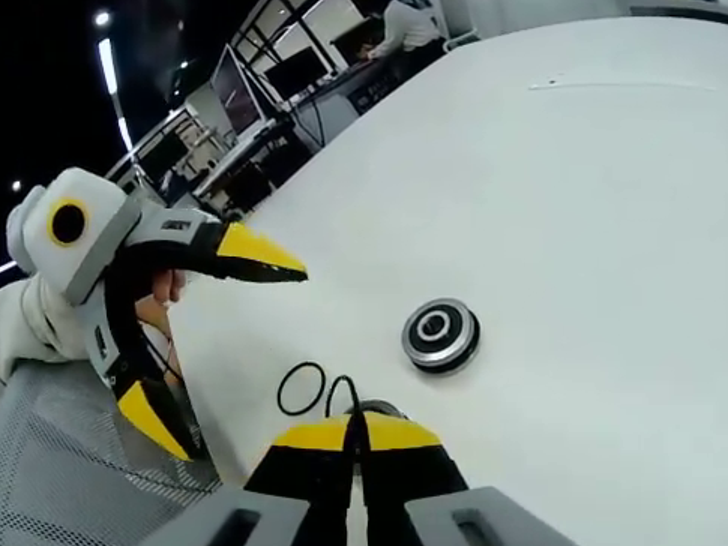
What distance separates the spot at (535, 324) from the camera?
15.4 centimetres
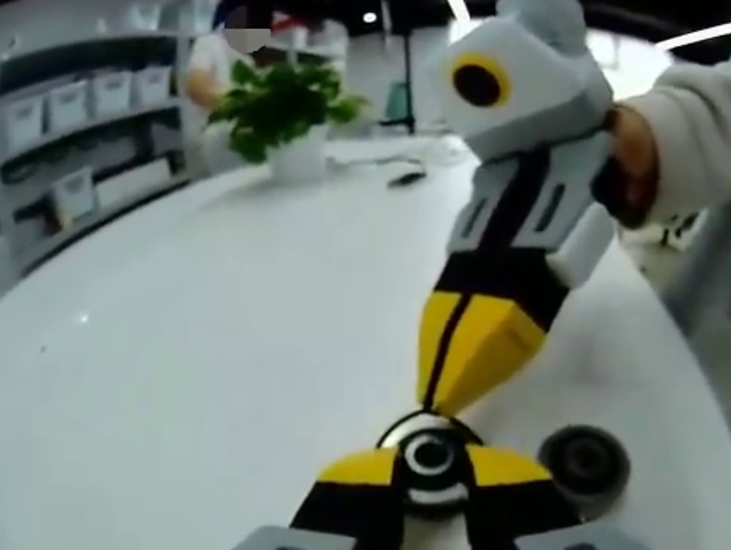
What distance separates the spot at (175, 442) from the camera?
15.2 centimetres
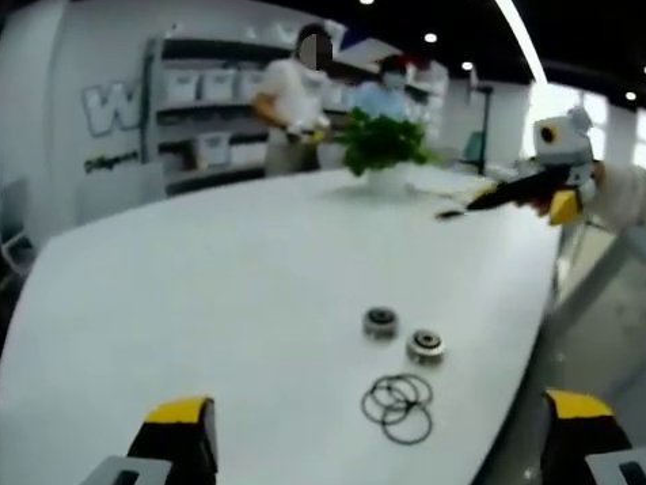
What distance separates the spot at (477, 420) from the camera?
19.2 centimetres
